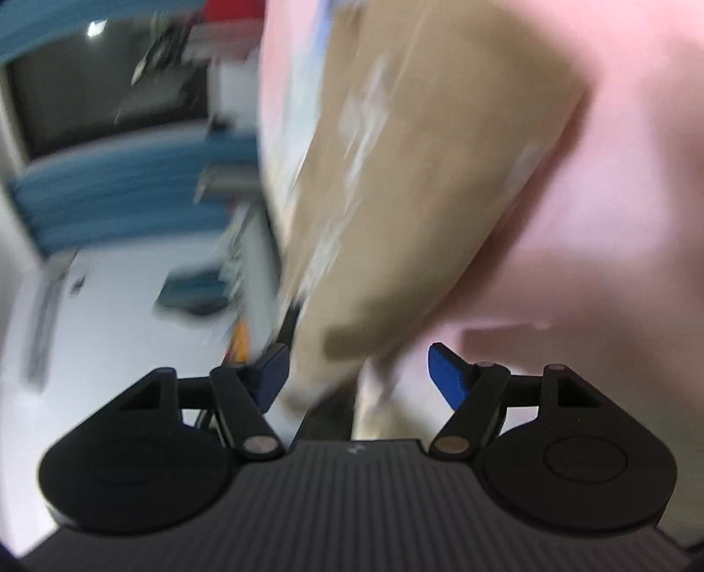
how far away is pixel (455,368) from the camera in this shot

0.11 m

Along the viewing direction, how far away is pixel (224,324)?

1.68 m

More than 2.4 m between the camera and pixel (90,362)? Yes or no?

No

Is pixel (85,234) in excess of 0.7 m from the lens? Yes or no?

Yes

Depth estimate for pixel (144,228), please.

1.87 m

